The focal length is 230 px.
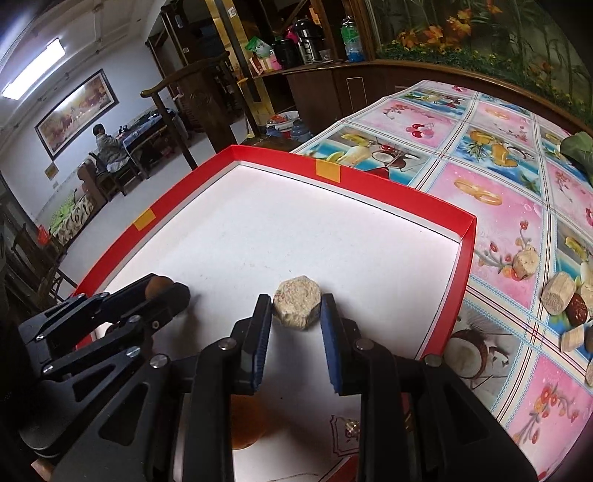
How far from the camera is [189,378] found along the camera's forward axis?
0.06 m

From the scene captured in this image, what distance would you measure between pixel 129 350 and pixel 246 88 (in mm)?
2043

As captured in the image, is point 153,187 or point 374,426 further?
point 153,187

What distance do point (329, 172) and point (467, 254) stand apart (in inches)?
4.84

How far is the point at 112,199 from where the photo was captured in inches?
115.44

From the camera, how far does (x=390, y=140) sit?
23.9cm

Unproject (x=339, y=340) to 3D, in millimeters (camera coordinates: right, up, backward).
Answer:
(17, -37, -81)

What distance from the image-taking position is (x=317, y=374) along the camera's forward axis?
4.11 inches

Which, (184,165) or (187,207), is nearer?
(187,207)

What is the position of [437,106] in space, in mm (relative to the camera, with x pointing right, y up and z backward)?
(254, 244, -289)

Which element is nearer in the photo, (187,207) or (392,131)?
(187,207)

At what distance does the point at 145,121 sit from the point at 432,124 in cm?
398.0

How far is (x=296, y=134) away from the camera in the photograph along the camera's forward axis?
1.45 metres

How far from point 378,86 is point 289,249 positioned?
4.470 feet

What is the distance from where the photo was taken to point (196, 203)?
8.90 inches

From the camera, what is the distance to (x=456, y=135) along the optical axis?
22.3 centimetres

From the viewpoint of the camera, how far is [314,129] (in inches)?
59.47

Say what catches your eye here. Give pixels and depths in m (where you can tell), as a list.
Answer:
- pale hexagonal block (297, 307): 0.112 m
- flowered tablecloth (500, 208)
